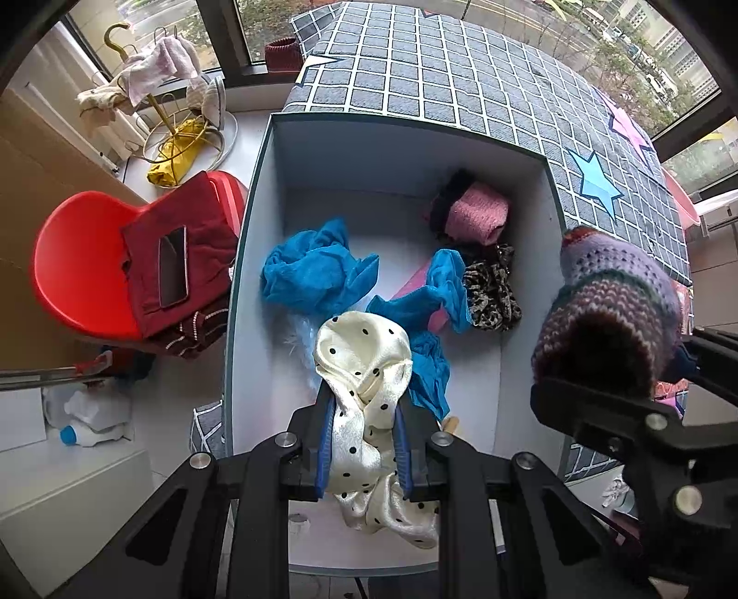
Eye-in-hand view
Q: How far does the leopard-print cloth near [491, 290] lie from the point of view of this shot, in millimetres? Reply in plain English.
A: The leopard-print cloth near [491, 290] lies at roughly 201 mm from the camera.
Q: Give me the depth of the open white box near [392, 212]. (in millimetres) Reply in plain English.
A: The depth of the open white box near [392, 212] is 238 mm.
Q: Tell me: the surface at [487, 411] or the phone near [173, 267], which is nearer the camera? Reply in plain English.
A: Comparing the surface at [487, 411] with the phone near [173, 267], the nearer to the camera is the surface at [487, 411].
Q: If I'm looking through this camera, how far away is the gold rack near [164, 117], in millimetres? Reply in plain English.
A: In this image, the depth of the gold rack near [164, 117] is roughly 567 mm.
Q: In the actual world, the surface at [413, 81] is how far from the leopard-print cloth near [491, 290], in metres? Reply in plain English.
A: In the real scene, the surface at [413, 81] and the leopard-print cloth near [491, 290] are separated by 0.29 m, point to point.
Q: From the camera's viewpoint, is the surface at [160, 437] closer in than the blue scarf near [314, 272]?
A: nope
